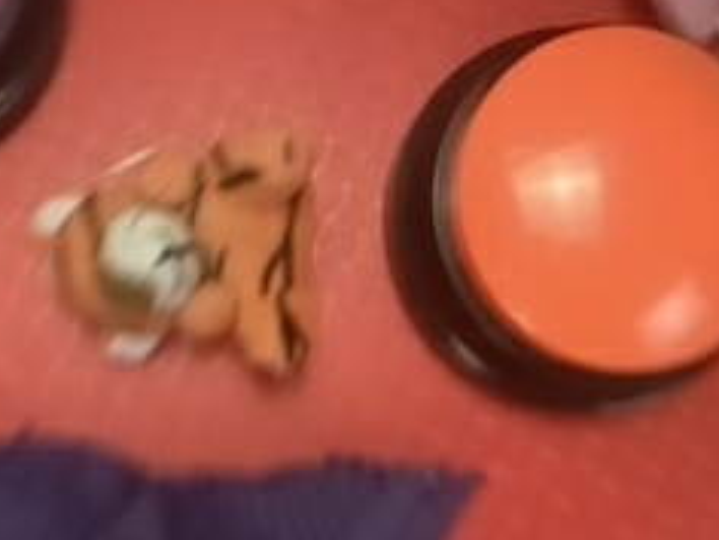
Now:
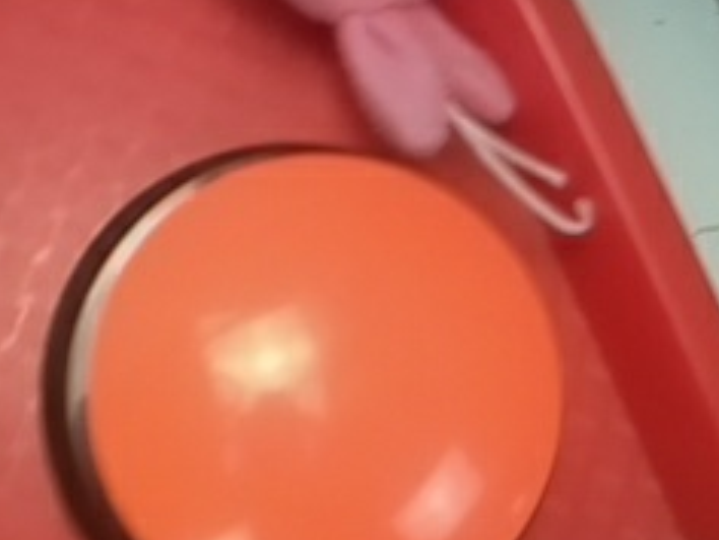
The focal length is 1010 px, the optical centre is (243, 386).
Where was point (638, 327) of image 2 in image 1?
out of view
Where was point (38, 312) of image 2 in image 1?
[387, 135]
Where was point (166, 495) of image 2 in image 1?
[509, 254]
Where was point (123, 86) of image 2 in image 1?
out of view
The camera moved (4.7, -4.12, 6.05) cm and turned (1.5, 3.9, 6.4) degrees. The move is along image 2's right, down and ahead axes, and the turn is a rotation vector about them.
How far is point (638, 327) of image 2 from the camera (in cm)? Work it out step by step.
In image 1: out of view, so can't triangulate
Depth by eye ≈ 17.8 cm
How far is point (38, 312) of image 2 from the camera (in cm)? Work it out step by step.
In image 1: (387, 135)
Lens distortion: small
Without the rotation = (387, 135) rotated by (-1.5, -3.9, -6.4) degrees = (290, 154)
Shift in x = 290 - 38 = 252 px
Pixels from centre = 290 - 243 = 47 px
Depth = (focal length * move right - pixels from centre * move ahead) / shift = (1010 * 4.7 - 47 * 6.05) / 252 = (4747 - 284.35) / 252 = 4462.65 / 252 = 17.7 cm
